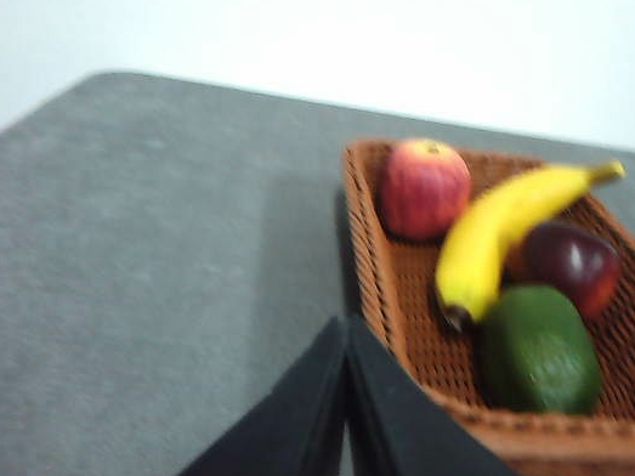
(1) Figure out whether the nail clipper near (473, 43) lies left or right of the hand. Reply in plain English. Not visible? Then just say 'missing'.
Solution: missing
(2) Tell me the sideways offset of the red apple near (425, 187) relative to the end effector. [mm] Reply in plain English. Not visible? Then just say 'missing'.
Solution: That's 56 mm to the right.
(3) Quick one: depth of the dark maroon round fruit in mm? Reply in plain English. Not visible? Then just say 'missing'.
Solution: That's 335 mm.
